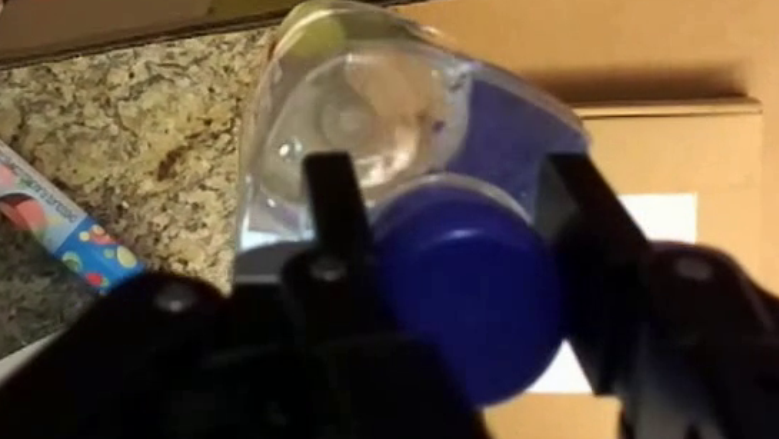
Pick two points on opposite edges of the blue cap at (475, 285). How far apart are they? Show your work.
Real size ≈ 3.1 cm
Opposite edges: (399, 201), (547, 366)
Apparent size = √((547 − 399)² + (366 − 201)²) = 222 px
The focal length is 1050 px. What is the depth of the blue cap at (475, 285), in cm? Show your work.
Depth = focal length × real size ÷ apparent size = 1050 × 3.1 ÷ 222 = 14.7 cm
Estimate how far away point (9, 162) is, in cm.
68.6
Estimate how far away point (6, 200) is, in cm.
68.6
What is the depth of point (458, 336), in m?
0.147
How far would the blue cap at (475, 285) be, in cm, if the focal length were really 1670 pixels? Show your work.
Depth = focal length × real size ÷ apparent size = 1670 × 3.1 ÷ 222 = 23.3 cm
